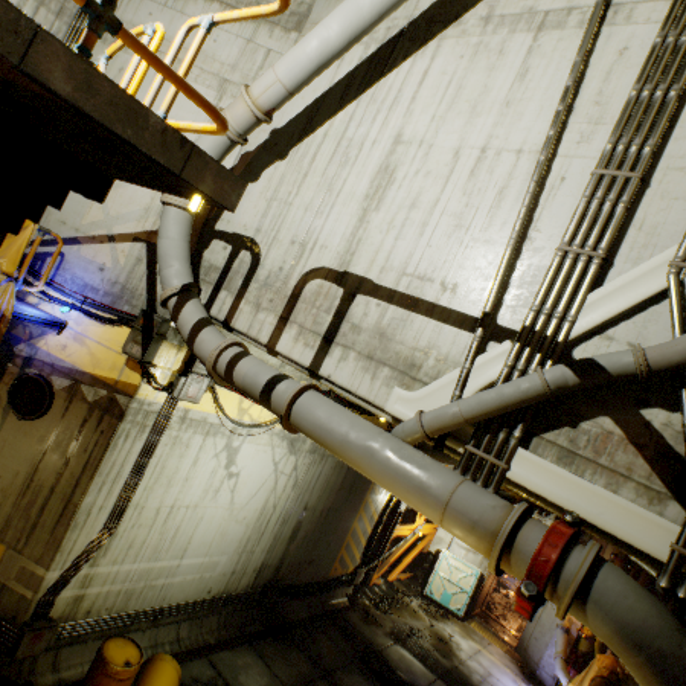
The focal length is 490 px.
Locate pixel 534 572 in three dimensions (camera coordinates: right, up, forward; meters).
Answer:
(1.41, -1.71, 3.98)

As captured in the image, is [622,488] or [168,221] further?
[168,221]

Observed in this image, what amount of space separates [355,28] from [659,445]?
5.67 metres

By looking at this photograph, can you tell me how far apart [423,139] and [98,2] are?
15.6 ft

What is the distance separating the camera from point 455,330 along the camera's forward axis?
18.0ft

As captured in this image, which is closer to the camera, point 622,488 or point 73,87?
point 73,87

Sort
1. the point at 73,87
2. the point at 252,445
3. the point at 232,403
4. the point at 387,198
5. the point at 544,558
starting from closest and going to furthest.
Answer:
1. the point at 73,87
2. the point at 544,558
3. the point at 387,198
4. the point at 232,403
5. the point at 252,445

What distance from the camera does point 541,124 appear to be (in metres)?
5.59

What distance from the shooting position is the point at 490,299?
5228 mm

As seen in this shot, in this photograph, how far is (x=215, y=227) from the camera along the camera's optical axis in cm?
815

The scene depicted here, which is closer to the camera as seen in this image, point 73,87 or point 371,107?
point 73,87

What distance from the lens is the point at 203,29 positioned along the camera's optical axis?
3868mm

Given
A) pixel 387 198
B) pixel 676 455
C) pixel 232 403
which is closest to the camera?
pixel 676 455

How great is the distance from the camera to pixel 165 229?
7081 millimetres

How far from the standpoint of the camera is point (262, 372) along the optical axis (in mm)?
6023

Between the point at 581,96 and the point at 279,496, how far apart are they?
10663mm

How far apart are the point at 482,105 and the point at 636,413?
393 cm

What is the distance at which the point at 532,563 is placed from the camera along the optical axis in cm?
400

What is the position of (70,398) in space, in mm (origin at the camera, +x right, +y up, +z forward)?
(-4827, -958, 8226)

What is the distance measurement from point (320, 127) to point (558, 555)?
6391 millimetres

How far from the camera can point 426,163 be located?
6.25 meters

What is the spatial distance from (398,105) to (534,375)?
14.1 feet

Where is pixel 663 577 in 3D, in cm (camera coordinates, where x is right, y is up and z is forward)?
(235, -171, 403)
